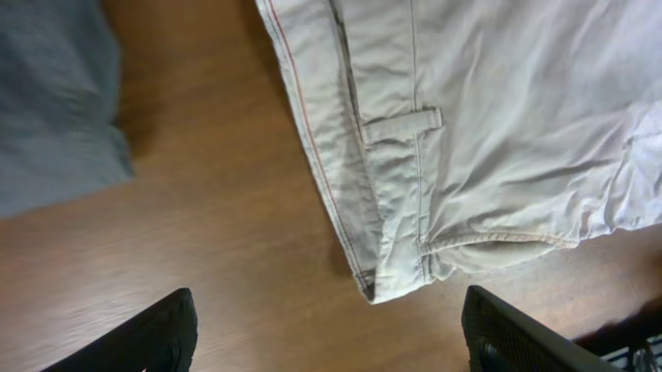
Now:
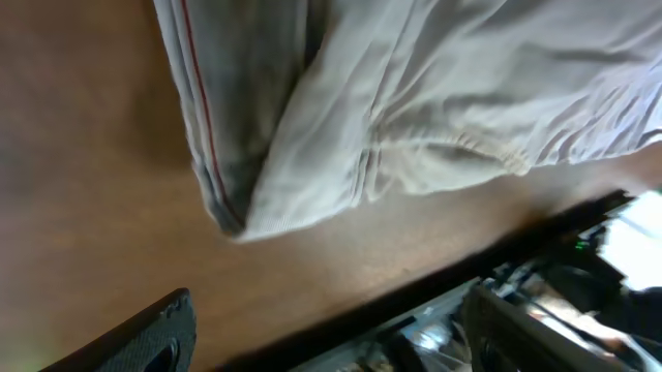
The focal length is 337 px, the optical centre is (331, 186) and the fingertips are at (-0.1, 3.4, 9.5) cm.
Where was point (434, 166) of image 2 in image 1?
[479, 255]
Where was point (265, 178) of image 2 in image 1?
[377, 275]
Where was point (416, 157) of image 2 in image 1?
[459, 253]
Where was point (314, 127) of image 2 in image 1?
[388, 253]
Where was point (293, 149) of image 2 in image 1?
[383, 262]
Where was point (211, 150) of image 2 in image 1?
[358, 267]
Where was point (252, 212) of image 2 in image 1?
[375, 289]
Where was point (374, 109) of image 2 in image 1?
[421, 237]
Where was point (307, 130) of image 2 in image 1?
[386, 255]
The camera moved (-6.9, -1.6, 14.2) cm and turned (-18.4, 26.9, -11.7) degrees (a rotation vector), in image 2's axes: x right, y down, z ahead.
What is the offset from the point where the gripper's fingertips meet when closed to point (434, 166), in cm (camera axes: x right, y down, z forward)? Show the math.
Same point in image 1: (479, 255)
Lens distortion: small
Without the rotation = (479, 255) rotated by (18.4, -26.9, 11.7) degrees = (306, 154)
Disparity in x = 306 - 434 = -128 px
Pixels from centre = 306 - 331 = -25 px
Depth = (focal length * move right - pixels from centre * move ahead) / disparity = (337 * (-6.9) - (-25) * 14.2) / (-128) = (-2325.3 - (-355)) / (-128) = -1970.3 / (-128) = 15.4 cm
Right of the camera = (x - centre x) * depth / focal length = (434 - 331) * 15.4 / 337 = 4.7 cm
Down from the camera = (y - centre y) * depth / focal length = (166 - 186) * 15.4 / 337 = -0.9 cm
From the fingertips = (right, down, depth) - fingertips = (4.7, -0.9, 15.4) - (-0.1, 3.4, 9.5) = (4.8, -4.3, 5.9) cm
Is that point where the fingertips would close? no
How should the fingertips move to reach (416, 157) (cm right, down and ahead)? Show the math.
Same point in image 1: (459, 253)
Lens distortion: small
Without the rotation = (459, 253) rotated by (18.4, -26.9, 11.7) degrees = (290, 149)
Disparity in x = 290 - 416 = -126 px
Pixels from centre = 290 - 331 = -41 px
Depth = (focal length * move right - pixels from centre * move ahead) / disparity = (337 * (-6.9) - (-41) * 14.2) / (-126) = (-2325.3 - (-582.2)) / (-126) = -1743.1 / (-126) = 13.8 cm
Right of the camera = (x - centre x) * depth / focal length = (416 - 331) * 13.8 / 337 = 3.5 cm
Down from the camera = (y - centre y) * depth / focal length = (157 - 186) * 13.8 / 337 = -1.2 cm
From the fingertips = (right, down, depth) - fingertips = (3.5, -1.2, 13.8) - (-0.1, 3.4, 9.5) = (3.6, -4.6, 4.3) cm
Is that point where the fingertips would close? no
